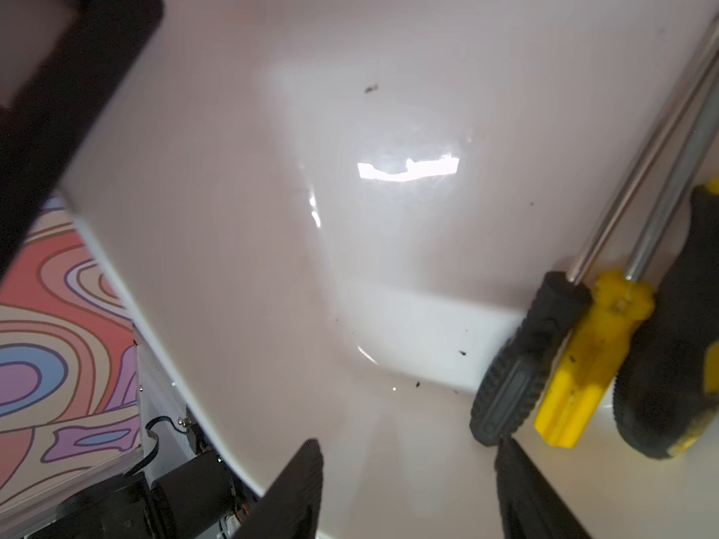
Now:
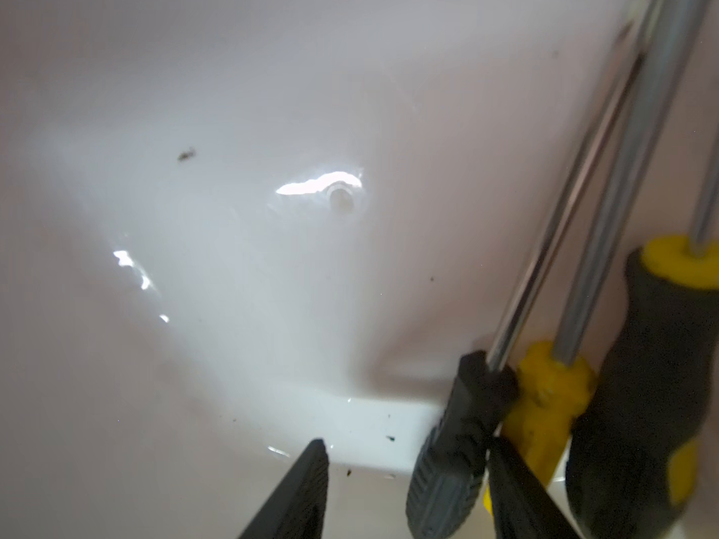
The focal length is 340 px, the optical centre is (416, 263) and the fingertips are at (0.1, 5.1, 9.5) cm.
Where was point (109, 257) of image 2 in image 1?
[290, 162]
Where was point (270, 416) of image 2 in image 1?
[365, 320]
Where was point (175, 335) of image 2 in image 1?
[314, 235]
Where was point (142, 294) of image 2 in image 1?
[303, 197]
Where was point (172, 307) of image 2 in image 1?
[320, 210]
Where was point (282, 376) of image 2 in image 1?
[390, 281]
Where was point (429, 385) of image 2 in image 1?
[514, 296]
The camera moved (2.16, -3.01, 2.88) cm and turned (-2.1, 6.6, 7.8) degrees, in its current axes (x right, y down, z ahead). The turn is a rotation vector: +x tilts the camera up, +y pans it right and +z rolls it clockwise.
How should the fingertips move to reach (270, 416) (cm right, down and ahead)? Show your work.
Same point in image 1: (365, 320)
Lens distortion: small
Without the rotation = (365, 320) rotated by (2.1, -6.6, -7.8) degrees = (332, 318)
Parallax in y = 318 − 416 = -98 px
Pixels from centre = 318 − 263 = 55 px
Depth = (focal length × move down − pixels from centre × move ahead) / parallax = (340 × (-3.01) − 55 × 2.88) / (-98) = (-1023.4 − 158.4) / (-98) = -1181.8 / (-98) = 12.1 cm
Right of the camera ≈ -5.2 cm
Down from the camera ≈ 5.0 cm
Offset = (right, down, depth) − fingertips = (-5.2, 5.0, 12.1) − (0.1, 5.1, 9.5) = (-5.3, -0.1, 2.6) cm
Between the fingers? no
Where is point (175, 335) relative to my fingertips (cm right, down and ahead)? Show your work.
Same point in image 1: (314, 235)
Lens distortion: small
Without the rotation = (314, 235) rotated by (2.1, -6.6, -7.8) degrees = (265, 238)
Parallax in y = 238 − 335 = -97 px
Pixels from centre = 238 − 263 = -25 px
Depth = (focal length × move down − pixels from centre × move ahead) / parallax = (340 × (-3.01) − (-25) × 2.88) / (-97) = (-1023.4 − (-72)) / (-97) = -951.4 / (-97) = 9.8 cm
Right of the camera ≈ -6.9 cm
Down from the camera ≈ 1.9 cm
Offset = (right, down, depth) − fingertips = (-6.9, 1.9, 9.8) − (0.1, 5.1, 9.5) = (-7.0, -3.2, 0.3) cm
Between the fingers? no
